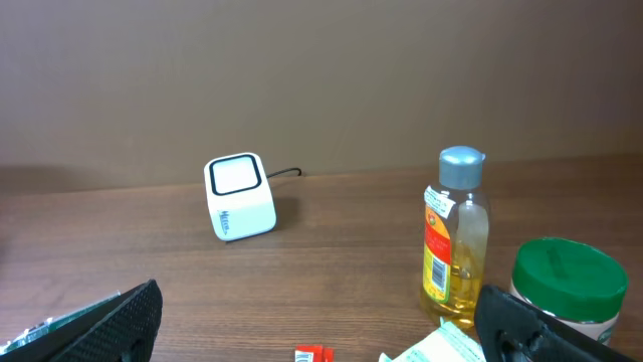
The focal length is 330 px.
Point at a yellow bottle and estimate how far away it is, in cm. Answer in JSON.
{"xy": [456, 215], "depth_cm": 26.0}
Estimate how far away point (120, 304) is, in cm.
7.7
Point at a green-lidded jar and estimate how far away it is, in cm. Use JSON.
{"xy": [568, 278], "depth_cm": 21.5}
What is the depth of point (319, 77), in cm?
56.6
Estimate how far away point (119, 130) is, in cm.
64.5
